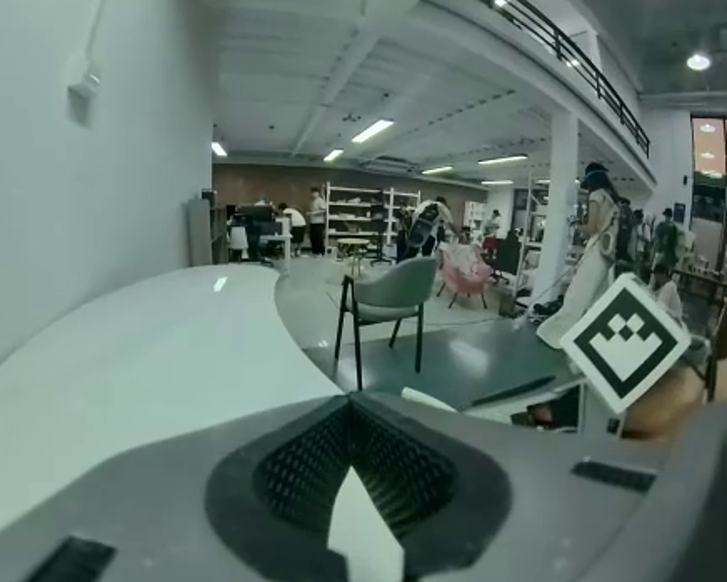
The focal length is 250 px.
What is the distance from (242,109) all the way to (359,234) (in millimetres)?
3293

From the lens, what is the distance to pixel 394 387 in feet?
4.88

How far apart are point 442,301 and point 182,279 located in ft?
11.48

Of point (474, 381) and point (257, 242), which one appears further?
point (257, 242)

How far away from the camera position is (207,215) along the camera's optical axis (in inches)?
53.29

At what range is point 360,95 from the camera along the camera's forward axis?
114.88 inches

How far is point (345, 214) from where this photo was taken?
206.95 inches

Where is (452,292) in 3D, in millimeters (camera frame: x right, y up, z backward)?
(1501, -38, -4161)

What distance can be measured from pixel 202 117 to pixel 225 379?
212.0 cm

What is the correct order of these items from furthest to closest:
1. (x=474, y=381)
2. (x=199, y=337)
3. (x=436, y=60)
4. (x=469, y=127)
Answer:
(x=469, y=127) → (x=436, y=60) → (x=474, y=381) → (x=199, y=337)

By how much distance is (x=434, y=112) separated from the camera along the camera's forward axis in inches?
133.05

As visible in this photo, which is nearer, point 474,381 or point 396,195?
point 474,381

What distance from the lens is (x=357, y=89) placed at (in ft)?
8.92

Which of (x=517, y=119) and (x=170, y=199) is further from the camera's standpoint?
(x=517, y=119)

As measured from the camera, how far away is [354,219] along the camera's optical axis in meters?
5.26

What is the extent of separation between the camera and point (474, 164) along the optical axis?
463.1 cm

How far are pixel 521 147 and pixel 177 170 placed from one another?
18.684ft

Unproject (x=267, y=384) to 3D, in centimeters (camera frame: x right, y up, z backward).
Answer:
(-13.2, -13.2, -33.0)

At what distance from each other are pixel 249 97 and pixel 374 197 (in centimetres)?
314.2

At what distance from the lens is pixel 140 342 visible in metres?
0.36

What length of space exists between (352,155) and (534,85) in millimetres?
3734

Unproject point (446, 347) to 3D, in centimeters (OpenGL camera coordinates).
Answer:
(66.6, -46.1, -199.0)

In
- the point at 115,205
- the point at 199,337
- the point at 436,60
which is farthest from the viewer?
the point at 436,60
